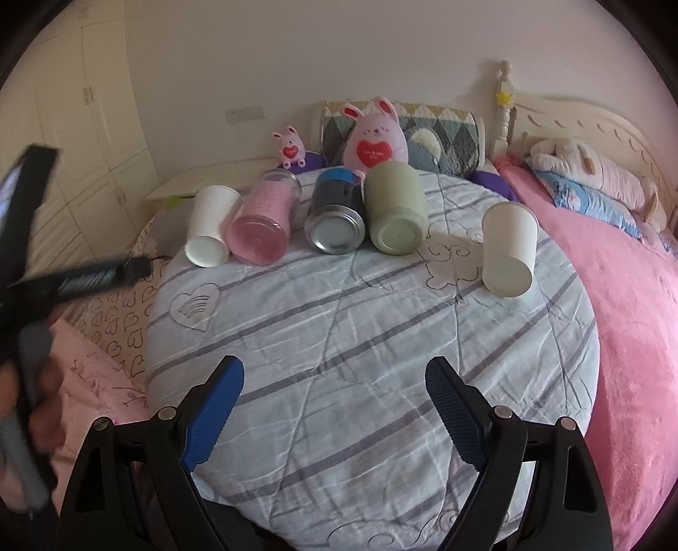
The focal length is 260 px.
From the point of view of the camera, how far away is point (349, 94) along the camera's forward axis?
956 mm

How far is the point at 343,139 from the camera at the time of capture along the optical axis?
0.943 m

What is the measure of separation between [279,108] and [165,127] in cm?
87.8

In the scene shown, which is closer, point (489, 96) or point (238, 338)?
point (238, 338)

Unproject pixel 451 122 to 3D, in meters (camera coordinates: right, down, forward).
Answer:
(0.471, -0.673, 0.812)

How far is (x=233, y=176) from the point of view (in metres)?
1.180

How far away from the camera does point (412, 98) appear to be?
894mm

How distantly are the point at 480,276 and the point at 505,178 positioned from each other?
35.21 inches

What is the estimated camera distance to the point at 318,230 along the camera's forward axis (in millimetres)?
259

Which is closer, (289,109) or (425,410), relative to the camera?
(425,410)

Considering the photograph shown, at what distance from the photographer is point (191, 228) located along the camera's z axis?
0.257 metres

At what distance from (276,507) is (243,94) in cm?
154.9

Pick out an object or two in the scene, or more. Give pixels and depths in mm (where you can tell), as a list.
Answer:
- pink blanket (628,296)
- pink glass jar (264,218)
- headboard (593,127)
- white paper cup (209,226): 254 mm
- green cup (396,209): 240 mm
- striped quilt (339,338): 205 mm

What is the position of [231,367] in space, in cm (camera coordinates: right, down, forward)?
(-4.3, 3.3, 10.2)

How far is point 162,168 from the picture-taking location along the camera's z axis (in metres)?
1.465

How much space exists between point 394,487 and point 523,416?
0.105m

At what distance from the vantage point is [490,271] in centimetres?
21.0

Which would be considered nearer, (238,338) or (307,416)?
(307,416)
